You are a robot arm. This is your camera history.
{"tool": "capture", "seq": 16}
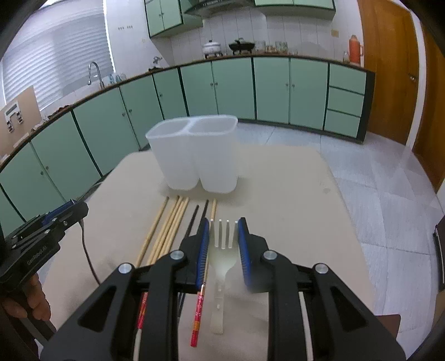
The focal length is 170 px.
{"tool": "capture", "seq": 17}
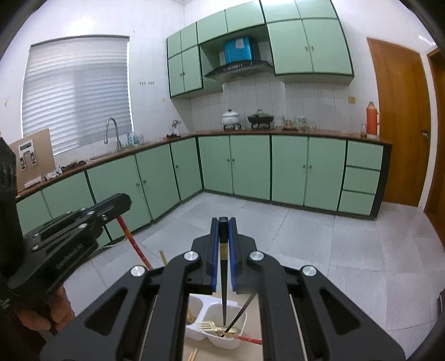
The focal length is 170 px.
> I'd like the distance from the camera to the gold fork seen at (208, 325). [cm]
21.7 cm
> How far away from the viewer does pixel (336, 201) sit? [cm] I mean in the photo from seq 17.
135.2 cm
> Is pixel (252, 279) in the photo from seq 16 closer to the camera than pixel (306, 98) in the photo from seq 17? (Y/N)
Y
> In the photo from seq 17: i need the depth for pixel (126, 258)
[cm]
113.0 cm
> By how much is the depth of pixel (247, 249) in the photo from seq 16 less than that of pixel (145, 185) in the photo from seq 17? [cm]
140.6 cm
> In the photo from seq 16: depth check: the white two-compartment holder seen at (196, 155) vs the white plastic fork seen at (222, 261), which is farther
The white two-compartment holder
